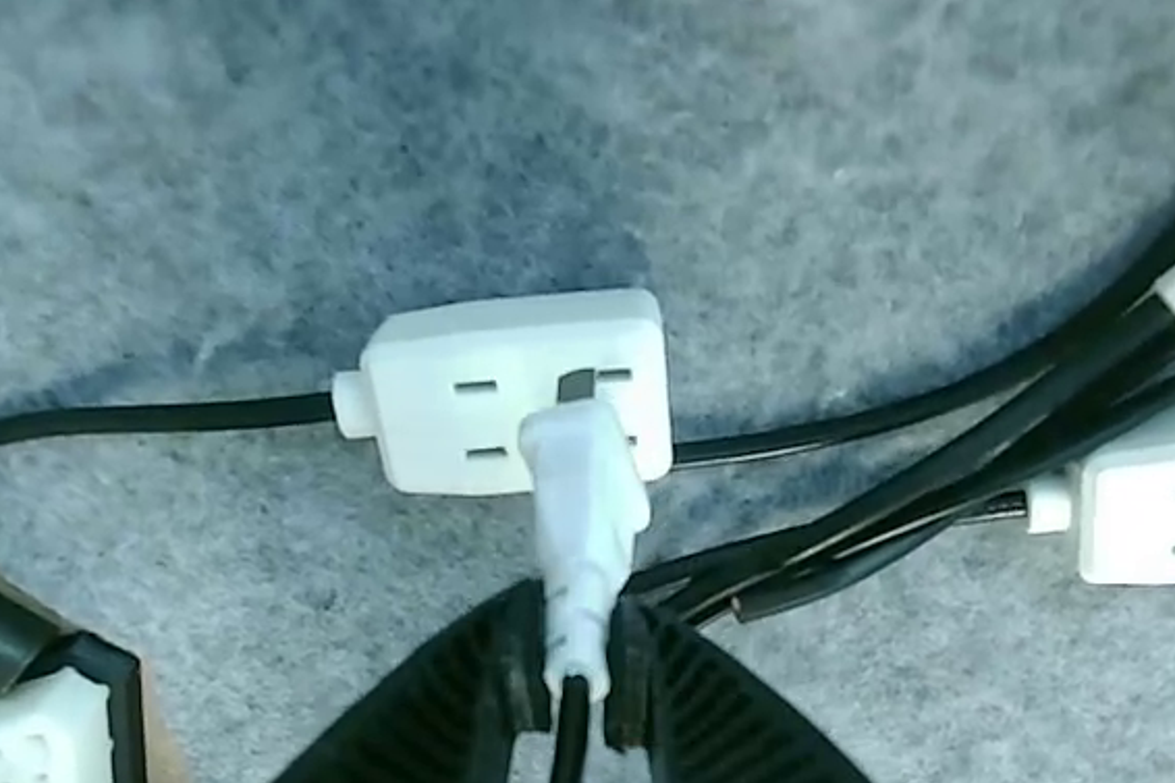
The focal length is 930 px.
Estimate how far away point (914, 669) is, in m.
0.21
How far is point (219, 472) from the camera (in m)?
0.18
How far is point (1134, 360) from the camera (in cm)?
16.8
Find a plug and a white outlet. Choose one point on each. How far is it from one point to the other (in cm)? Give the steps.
Plug: at (584, 497), depth ~ 13.0 cm
White outlet: at (453, 393), depth ~ 15.7 cm
Offset across the image ~ 2.9 cm
Depth offset = 15.7 - 13.0 = 2.7 cm
Distance = sqrt(offset across the image**2 + depth offset**2) = sqrt(2.9**2 + 2.7**2) = 4.0 cm
